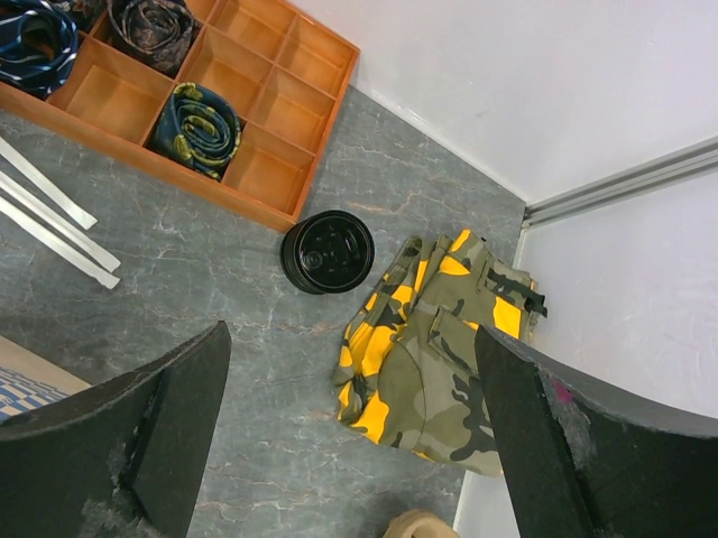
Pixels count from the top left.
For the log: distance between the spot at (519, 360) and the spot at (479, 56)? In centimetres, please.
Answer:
51 cm
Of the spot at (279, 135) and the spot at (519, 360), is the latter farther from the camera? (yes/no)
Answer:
no
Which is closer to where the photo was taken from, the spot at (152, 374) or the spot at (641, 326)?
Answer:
the spot at (152, 374)
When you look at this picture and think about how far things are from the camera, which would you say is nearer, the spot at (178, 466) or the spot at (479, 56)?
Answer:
the spot at (178, 466)
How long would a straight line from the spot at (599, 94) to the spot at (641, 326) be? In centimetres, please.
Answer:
28 cm
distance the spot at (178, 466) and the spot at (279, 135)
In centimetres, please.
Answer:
45 cm
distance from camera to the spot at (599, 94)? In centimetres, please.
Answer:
52 cm
